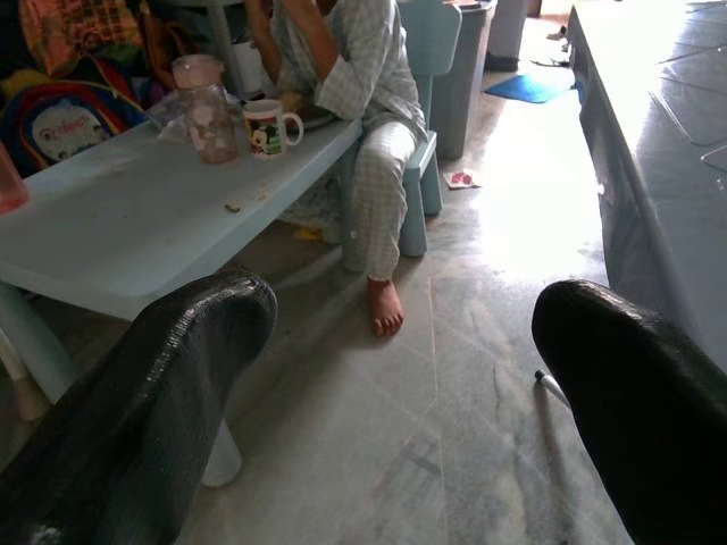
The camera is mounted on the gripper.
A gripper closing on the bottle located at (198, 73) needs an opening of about 0.076 meters.
